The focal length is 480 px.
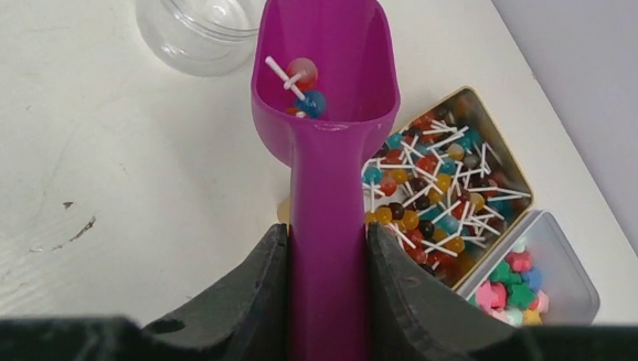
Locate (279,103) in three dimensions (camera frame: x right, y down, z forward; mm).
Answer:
(-16, -33, 204)

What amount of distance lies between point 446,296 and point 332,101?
5.58 inches

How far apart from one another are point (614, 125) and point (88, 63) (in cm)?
49.7

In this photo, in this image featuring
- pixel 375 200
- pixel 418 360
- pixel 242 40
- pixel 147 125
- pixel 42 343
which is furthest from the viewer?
pixel 375 200

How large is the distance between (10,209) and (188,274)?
100 mm

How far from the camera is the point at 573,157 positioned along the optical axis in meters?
0.525

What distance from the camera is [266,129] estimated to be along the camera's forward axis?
0.568 feet

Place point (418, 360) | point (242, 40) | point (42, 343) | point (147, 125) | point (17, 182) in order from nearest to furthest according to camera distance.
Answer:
point (42, 343)
point (418, 360)
point (17, 182)
point (147, 125)
point (242, 40)

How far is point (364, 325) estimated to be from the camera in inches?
4.46

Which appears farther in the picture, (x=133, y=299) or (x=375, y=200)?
(x=375, y=200)

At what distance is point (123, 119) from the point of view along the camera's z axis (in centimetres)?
29.6

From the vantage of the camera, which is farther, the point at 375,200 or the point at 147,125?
the point at 375,200

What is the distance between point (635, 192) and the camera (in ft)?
1.672

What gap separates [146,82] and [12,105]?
0.075 meters

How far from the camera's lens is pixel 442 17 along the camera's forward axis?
476 mm

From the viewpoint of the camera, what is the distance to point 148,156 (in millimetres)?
298

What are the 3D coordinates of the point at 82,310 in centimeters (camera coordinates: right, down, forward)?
(-12.7, 7.0, 25.9)

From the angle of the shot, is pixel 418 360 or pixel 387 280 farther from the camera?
pixel 387 280

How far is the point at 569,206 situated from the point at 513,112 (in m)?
0.118

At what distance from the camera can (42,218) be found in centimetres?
26.2

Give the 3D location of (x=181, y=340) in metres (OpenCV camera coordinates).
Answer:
(-0.019, 0.022, 0.066)

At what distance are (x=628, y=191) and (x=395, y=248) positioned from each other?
509mm

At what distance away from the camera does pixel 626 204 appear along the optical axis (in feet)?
1.713
